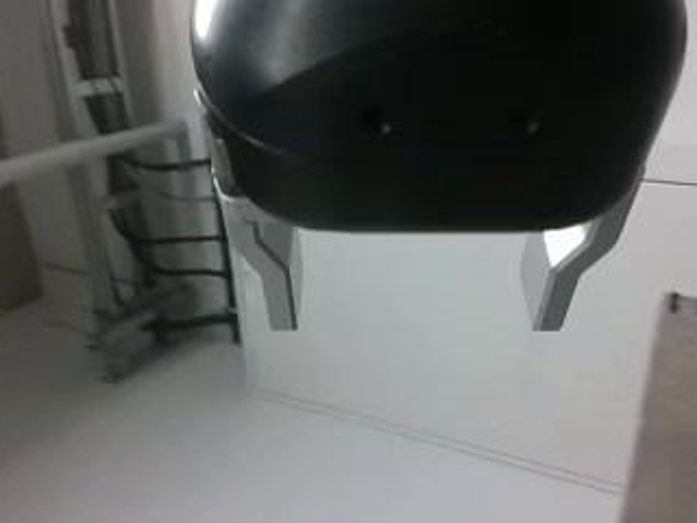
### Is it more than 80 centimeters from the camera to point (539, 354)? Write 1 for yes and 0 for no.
1

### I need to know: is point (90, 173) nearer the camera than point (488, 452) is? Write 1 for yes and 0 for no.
0

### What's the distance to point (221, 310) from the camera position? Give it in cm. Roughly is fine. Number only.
205

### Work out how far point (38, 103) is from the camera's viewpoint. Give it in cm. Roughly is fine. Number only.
203

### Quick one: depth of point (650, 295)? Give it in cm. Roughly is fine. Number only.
123

